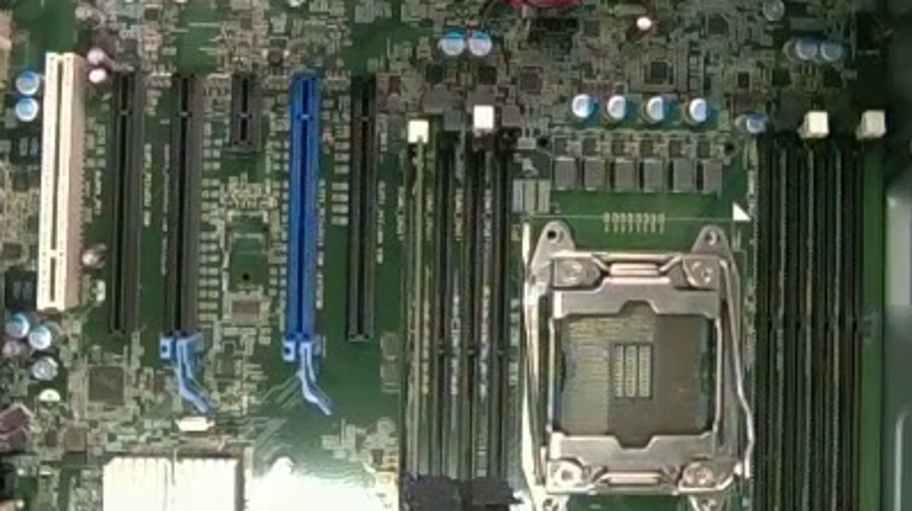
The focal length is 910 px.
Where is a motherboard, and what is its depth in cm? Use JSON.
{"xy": [333, 232], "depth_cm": 31.6}
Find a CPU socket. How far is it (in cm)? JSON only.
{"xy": [633, 365], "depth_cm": 31.5}
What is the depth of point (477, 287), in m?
0.32
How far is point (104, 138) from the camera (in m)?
0.31
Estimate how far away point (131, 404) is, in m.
0.31
